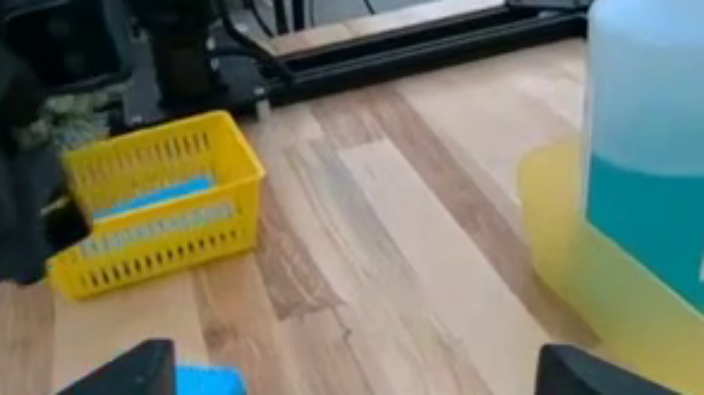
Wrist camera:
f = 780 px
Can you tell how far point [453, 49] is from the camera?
Roughly 0.739 m
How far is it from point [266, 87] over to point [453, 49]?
Roughly 0.179 m
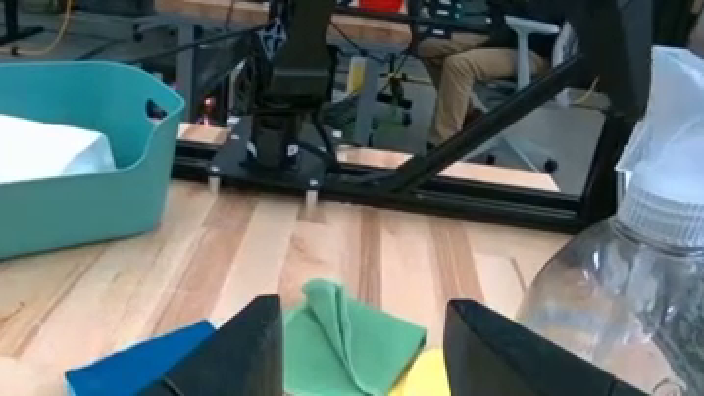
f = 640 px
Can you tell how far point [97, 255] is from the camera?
Roughly 0.571 m
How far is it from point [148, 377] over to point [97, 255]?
Roughly 0.204 m
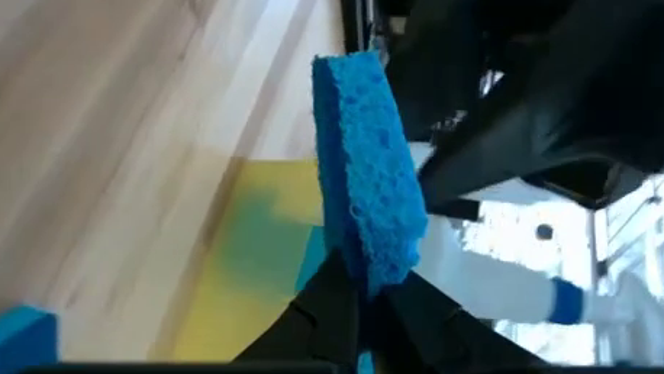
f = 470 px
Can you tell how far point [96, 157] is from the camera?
Roughly 0.203 m
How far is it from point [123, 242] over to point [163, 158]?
Roughly 0.050 m
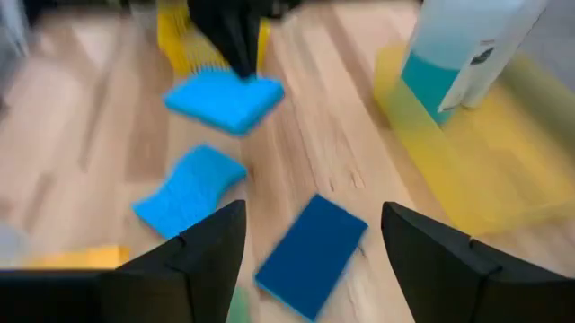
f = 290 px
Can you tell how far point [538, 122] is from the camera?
Roughly 0.395 m
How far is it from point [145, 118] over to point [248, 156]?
Roughly 0.151 m
